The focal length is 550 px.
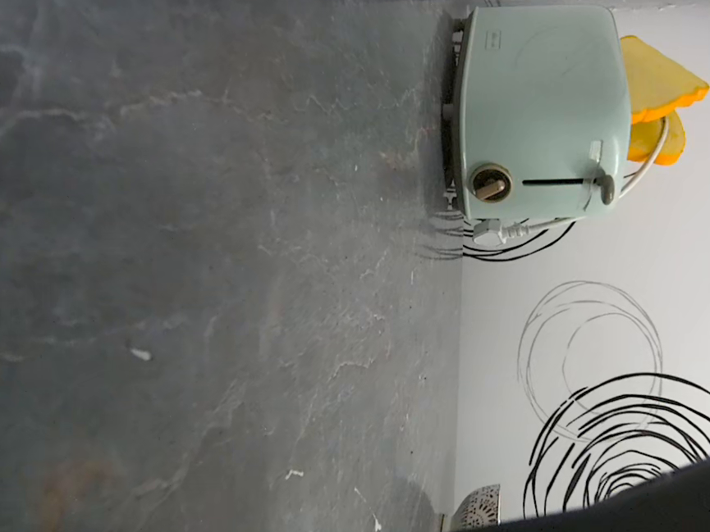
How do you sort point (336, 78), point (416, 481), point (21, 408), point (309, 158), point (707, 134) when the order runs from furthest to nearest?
1. point (707, 134)
2. point (416, 481)
3. point (336, 78)
4. point (309, 158)
5. point (21, 408)

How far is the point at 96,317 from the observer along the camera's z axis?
0.104m

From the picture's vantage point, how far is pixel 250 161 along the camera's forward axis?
157 mm

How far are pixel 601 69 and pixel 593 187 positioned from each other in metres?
0.101

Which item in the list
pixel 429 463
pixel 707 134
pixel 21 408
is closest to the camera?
pixel 21 408

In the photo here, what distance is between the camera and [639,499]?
94 mm

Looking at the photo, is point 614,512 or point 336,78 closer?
point 614,512

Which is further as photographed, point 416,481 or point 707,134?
point 707,134

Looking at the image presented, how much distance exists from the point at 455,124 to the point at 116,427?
1.387 ft

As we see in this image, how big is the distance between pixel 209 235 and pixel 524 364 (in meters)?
0.656

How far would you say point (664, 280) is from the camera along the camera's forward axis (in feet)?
2.214

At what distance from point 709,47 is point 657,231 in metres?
0.241

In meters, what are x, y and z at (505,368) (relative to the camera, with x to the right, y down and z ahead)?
(0.209, 0.132, 0.728)

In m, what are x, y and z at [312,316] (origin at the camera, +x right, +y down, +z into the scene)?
(-0.014, 0.017, 0.202)

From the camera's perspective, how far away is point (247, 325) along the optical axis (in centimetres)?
15.6

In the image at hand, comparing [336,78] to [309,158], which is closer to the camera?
[309,158]

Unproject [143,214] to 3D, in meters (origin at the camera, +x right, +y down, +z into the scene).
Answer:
(-0.040, -0.009, 0.115)

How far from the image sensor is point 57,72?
0.096 m

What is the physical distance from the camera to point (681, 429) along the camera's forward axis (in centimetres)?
66.0

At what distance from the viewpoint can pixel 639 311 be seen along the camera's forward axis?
2.238 feet

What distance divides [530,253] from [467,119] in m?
0.306

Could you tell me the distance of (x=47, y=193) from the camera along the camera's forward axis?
0.094m

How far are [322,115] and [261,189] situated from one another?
5.6 cm
